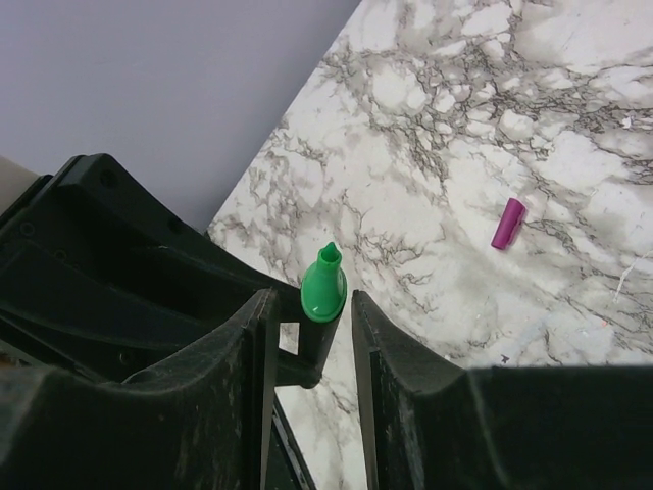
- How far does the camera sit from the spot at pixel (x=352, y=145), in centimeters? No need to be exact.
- Maybe 50 cm.
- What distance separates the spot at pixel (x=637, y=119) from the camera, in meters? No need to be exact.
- Maybe 0.29 m.
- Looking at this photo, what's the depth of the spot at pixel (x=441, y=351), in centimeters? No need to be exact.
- 33 cm, roughly.
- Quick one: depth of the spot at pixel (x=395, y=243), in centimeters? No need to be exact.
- The camera is 40 cm from the spot at pixel (x=395, y=243).
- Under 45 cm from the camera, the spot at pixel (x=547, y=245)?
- yes
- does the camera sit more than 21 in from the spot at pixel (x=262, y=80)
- yes
